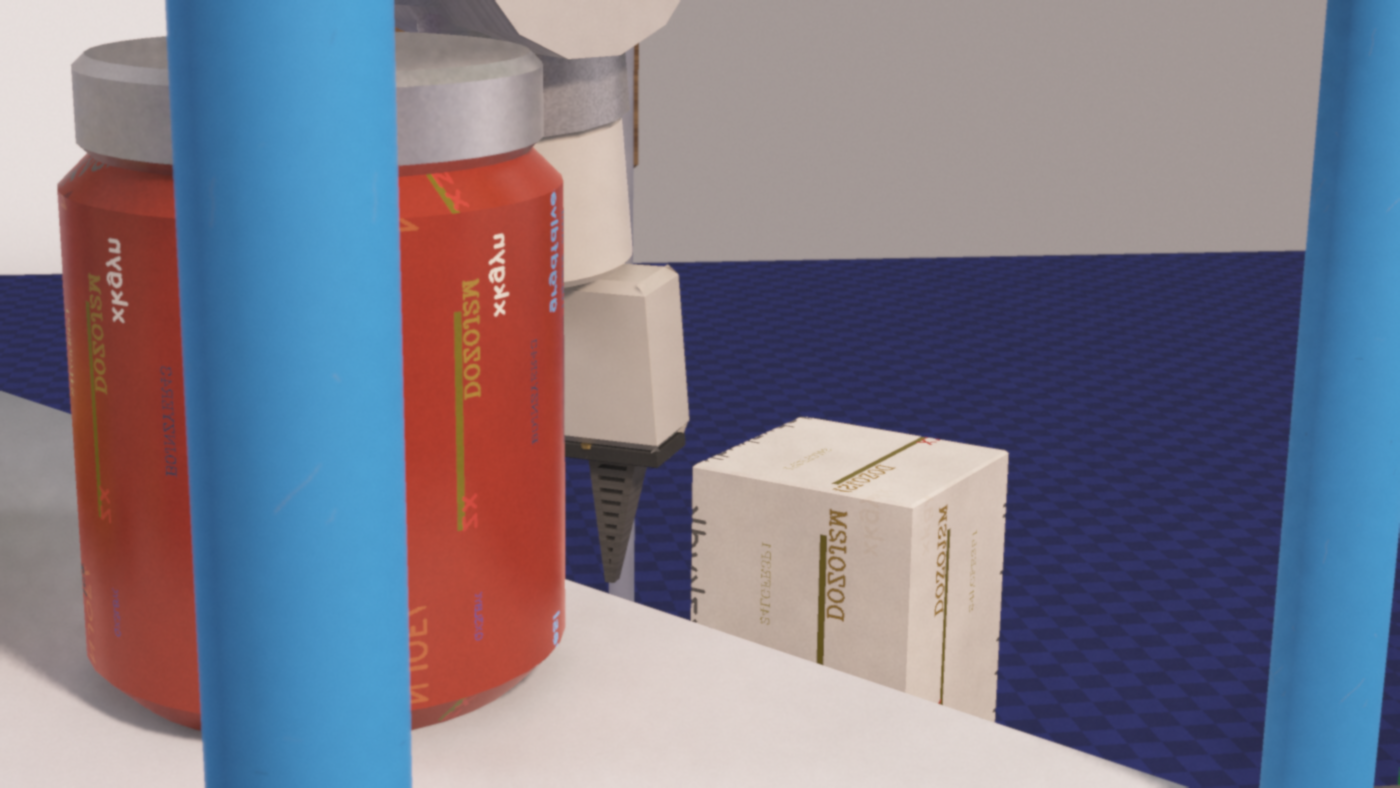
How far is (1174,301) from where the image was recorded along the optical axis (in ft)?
15.56

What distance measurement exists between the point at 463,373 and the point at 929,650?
34.5cm

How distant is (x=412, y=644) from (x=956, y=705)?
36.5 cm

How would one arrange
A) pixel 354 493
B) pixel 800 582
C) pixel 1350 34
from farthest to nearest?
pixel 800 582, pixel 1350 34, pixel 354 493

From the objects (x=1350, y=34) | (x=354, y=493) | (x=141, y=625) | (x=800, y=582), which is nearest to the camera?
(x=354, y=493)

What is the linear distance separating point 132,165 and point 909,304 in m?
4.41

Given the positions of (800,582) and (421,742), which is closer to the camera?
(421,742)

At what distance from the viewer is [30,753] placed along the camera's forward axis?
1.036 feet

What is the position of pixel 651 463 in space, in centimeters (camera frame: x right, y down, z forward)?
(-1.7, 2.4, 74.9)

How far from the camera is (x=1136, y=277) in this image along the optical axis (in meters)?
5.00

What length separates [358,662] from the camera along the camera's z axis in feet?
0.49

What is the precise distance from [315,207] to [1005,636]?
264.8 centimetres

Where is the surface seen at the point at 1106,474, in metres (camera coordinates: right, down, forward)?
(0.656, 0.130, 3.439)

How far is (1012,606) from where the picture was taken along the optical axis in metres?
2.84

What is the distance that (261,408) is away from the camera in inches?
5.58

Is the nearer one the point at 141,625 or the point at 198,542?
the point at 198,542

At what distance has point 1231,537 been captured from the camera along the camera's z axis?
10.285ft

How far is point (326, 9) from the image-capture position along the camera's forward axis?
13.6 cm

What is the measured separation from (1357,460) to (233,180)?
0.593 feet

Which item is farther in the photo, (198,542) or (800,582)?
(800,582)

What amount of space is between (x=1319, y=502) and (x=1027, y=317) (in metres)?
4.33

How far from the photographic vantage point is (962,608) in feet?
2.12

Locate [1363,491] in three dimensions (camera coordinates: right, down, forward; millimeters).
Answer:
(86, 13, 277)
